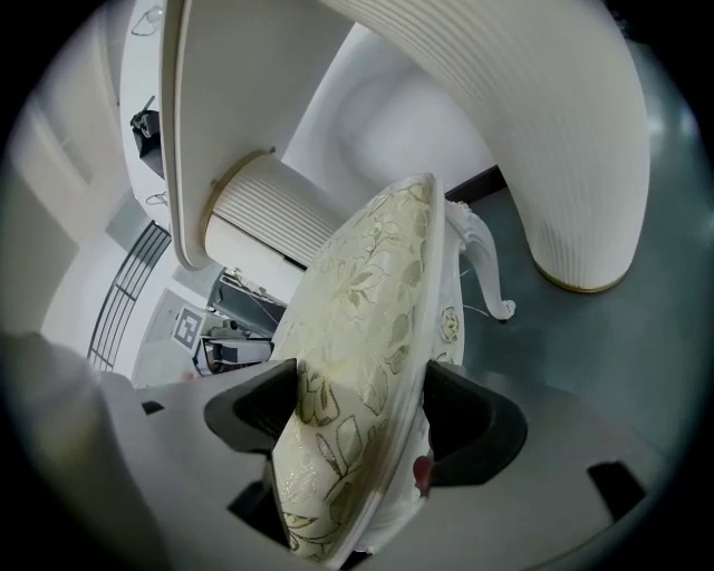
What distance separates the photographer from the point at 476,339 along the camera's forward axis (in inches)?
14.97

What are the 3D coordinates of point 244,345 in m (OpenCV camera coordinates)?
(-0.153, 0.084, 0.197)

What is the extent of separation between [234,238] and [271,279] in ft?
0.497

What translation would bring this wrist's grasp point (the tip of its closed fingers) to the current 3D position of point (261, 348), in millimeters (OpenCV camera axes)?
(-122, 35, 94)

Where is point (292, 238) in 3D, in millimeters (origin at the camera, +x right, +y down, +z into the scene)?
(-168, -117, 415)

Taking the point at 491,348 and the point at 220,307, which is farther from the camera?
the point at 220,307

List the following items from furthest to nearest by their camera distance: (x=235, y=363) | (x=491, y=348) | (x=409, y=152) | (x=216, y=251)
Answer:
(x=409, y=152)
(x=216, y=251)
(x=491, y=348)
(x=235, y=363)

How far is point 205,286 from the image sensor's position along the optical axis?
109.20 inches

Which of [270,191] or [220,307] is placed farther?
[220,307]

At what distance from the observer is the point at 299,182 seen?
0.438 metres

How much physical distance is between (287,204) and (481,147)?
0.672m

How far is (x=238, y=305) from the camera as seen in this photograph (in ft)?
5.420

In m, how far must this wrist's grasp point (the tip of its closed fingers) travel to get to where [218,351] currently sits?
0.218

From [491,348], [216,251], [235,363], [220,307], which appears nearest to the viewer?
[235,363]

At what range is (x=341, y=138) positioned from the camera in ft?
1.839

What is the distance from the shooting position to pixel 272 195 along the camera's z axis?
38.0 cm

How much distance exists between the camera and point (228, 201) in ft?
1.099

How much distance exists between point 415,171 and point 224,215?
0.683 m

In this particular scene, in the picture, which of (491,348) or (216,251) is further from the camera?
(216,251)

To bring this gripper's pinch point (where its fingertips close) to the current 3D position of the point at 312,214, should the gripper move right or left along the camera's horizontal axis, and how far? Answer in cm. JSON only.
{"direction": "left", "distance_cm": 11.5}

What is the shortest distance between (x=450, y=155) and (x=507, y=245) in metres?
0.382

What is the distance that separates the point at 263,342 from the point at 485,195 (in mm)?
863

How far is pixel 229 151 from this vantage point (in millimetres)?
271

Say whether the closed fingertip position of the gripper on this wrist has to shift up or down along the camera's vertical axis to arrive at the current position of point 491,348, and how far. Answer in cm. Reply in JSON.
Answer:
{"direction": "down", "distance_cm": 10.9}

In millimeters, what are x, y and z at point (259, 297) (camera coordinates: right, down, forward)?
(-1087, 157, 1713)

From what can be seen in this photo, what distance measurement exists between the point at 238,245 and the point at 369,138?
1.976 feet

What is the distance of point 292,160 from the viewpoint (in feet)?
2.299
